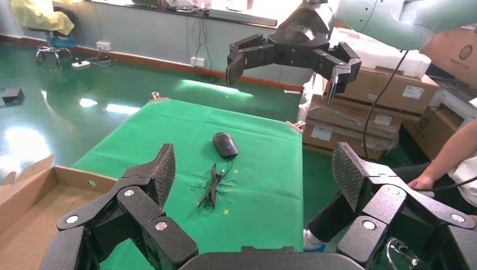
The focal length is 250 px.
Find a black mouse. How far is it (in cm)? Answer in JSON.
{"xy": [224, 145], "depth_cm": 72.7}
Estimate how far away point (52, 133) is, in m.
1.84
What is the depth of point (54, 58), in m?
2.97
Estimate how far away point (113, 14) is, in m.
2.83
